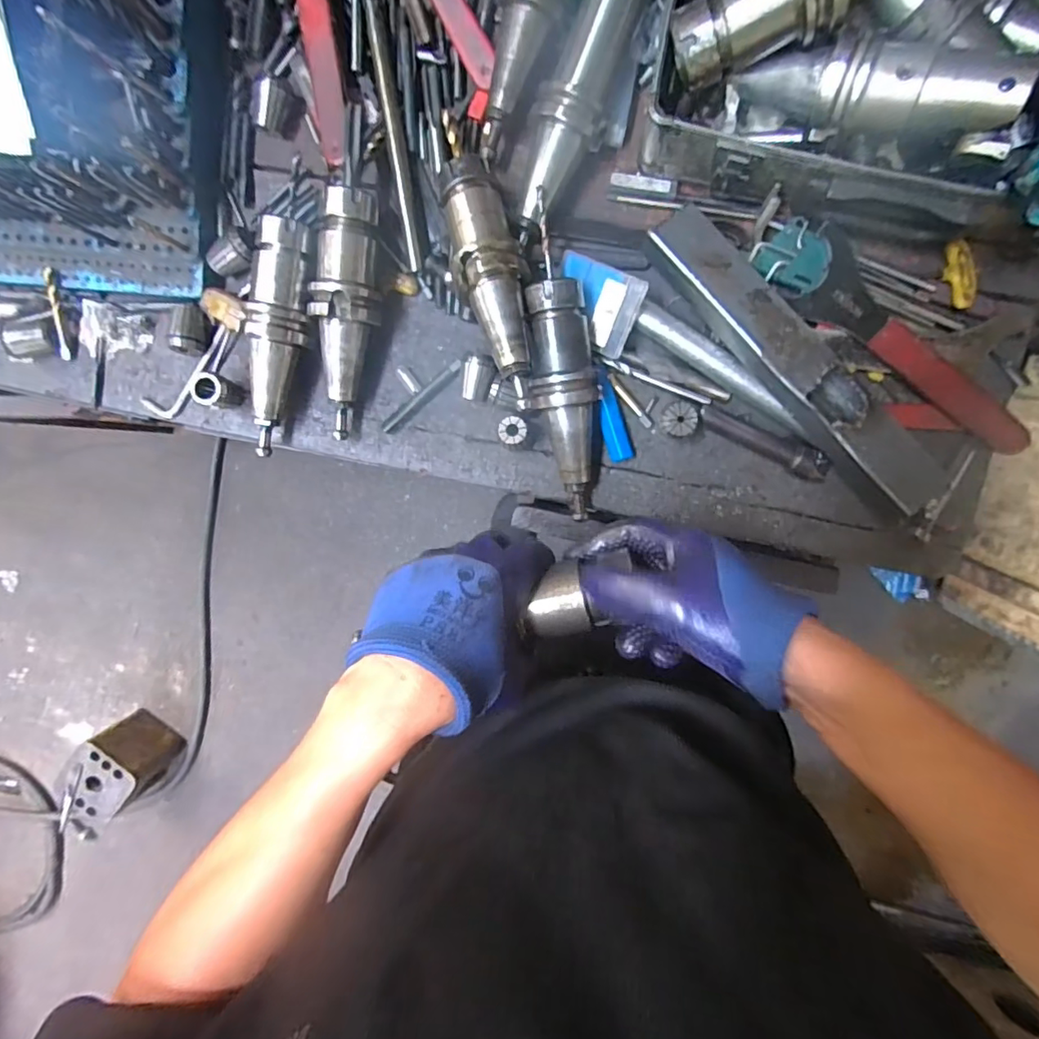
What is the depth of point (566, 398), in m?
0.439
